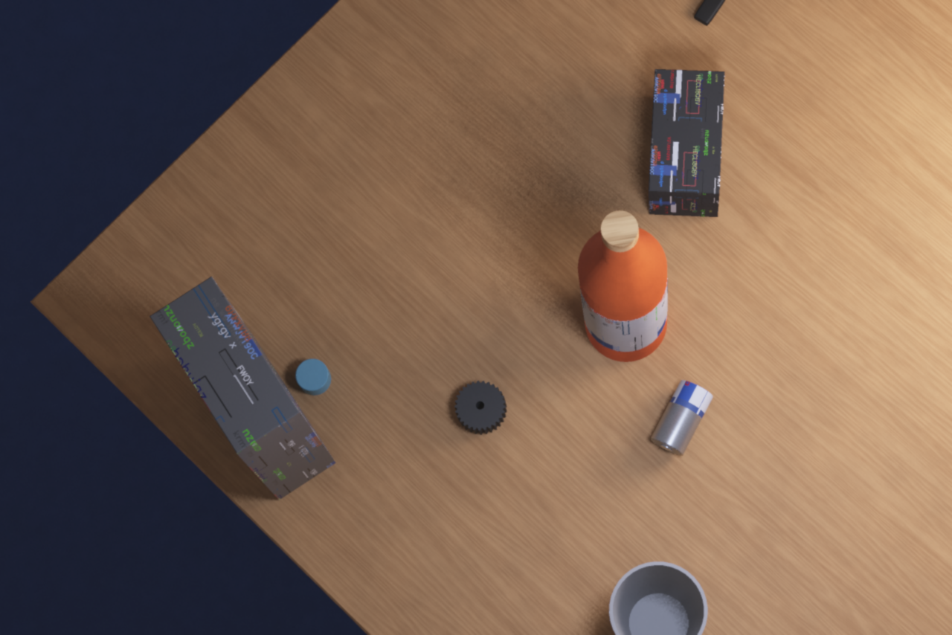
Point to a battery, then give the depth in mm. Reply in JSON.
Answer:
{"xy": [681, 418], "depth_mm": 2099}

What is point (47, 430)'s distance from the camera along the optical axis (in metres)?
2.980

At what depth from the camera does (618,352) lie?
211.5 centimetres

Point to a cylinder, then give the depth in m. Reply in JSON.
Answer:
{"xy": [313, 377], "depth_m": 2.148}

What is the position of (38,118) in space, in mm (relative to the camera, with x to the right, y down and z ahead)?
(-580, -264, 3089)

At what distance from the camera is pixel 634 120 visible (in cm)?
220.8

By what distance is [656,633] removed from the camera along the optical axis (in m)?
2.081

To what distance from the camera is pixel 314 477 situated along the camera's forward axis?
2146 millimetres

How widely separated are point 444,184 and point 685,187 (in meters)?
0.240

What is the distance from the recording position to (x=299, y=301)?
2190 millimetres

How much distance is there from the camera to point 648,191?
219.0 centimetres

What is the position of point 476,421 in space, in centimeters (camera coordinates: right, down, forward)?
(0.0, 9.5, 212.6)

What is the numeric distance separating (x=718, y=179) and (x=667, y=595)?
1.241ft

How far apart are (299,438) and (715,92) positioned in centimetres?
50.0

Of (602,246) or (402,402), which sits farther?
(402,402)

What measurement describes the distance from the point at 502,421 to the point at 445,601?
173mm

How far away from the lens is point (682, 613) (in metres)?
2.083

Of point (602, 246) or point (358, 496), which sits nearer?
point (602, 246)

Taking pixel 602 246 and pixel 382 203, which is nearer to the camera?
pixel 602 246
